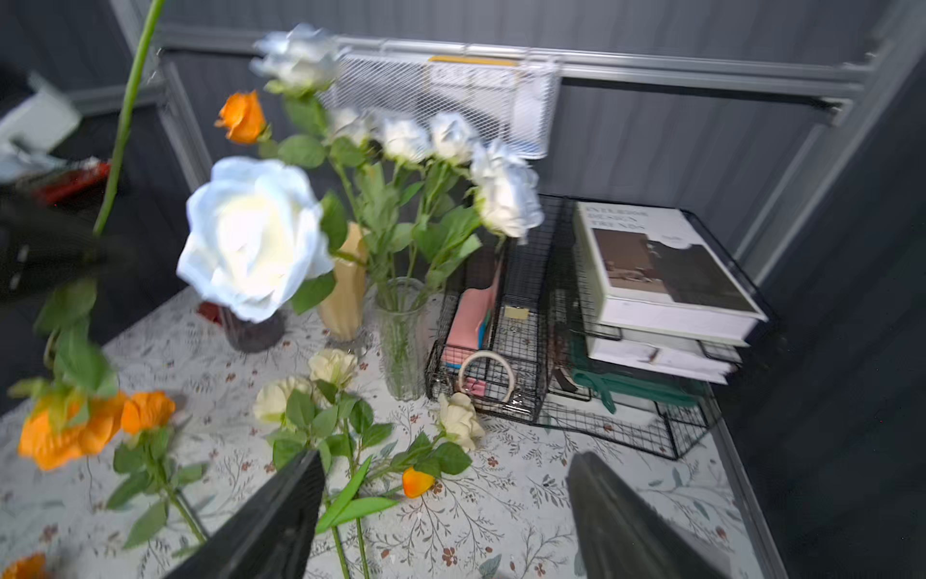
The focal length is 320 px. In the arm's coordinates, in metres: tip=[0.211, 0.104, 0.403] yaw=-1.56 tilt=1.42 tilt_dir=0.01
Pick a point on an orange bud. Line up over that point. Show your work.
Orange bud: at (416, 481)
Spot straight below the gripper: below the image
Gap right in the image ≈ -0.041 m
Gap up in the image ≈ 0.165 m
Image right, in the arm's axes = (cos(yaw), sin(yaw)) = (cos(-1.56), sin(-1.56)) = (0.011, -1.000)
Image up, in the arm's axes = (-sin(yaw), cos(yaw)) = (1.000, 0.011)
Move = gap right × image right + gap up × image up = -0.041 × (0.011, -1.000) + 0.165 × (1.000, 0.011) = (0.165, 0.043) m
Goal = tip + move = (0.211, 0.104) + (0.165, 0.043) = (0.376, 0.147) m
Distance to move = √(0.165² + 0.043²) = 0.171 m
Lined up to begin with (within 0.02 m)? 0.171 ≥ 0.02, so no
